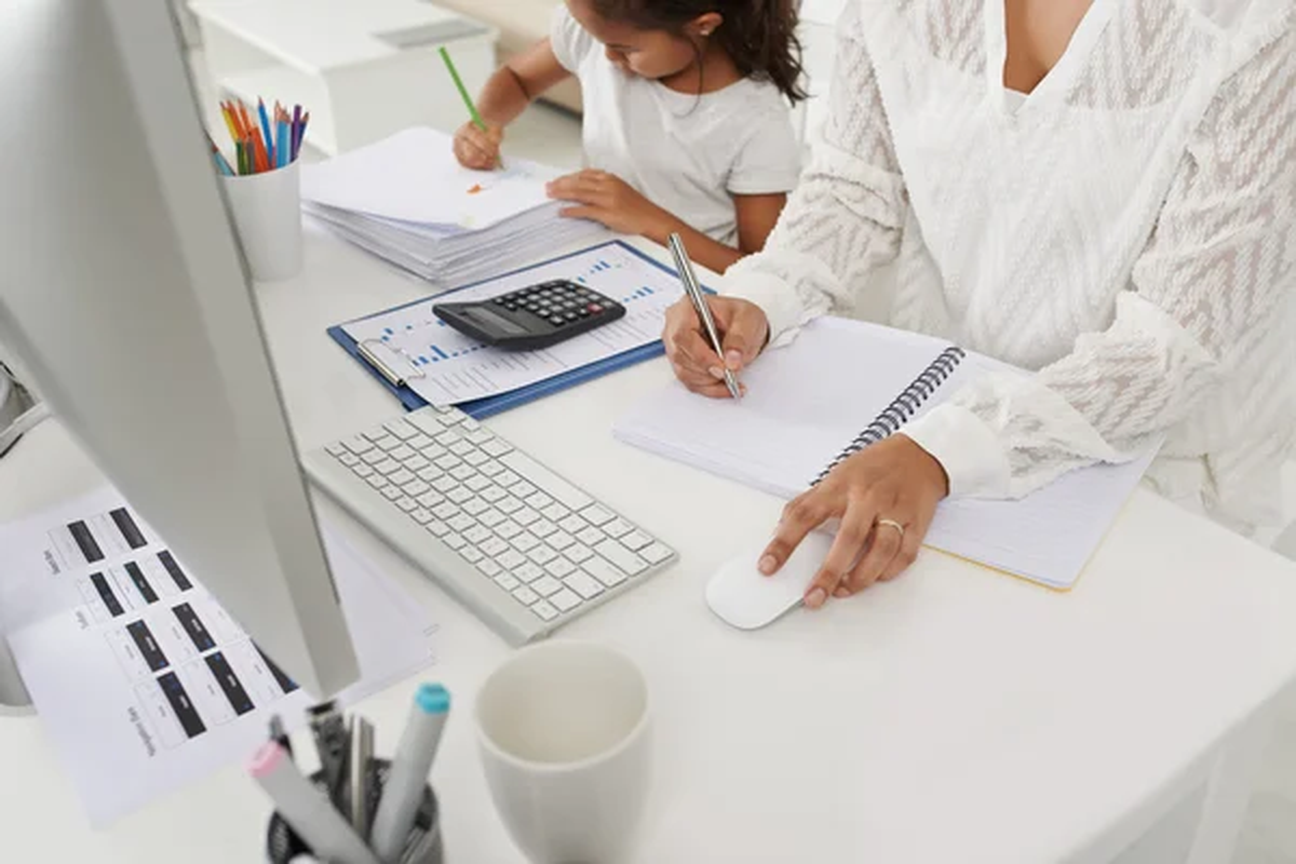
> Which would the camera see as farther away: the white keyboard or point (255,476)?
The white keyboard is further.
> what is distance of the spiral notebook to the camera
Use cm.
It's 128.0 centimeters away.
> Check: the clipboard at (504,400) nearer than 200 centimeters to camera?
yes
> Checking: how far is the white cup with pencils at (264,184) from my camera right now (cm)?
The camera is 146.9 centimeters from the white cup with pencils at (264,184).
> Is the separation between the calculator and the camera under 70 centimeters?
no
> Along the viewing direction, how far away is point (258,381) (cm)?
The camera is 81.5 centimeters from point (258,381).
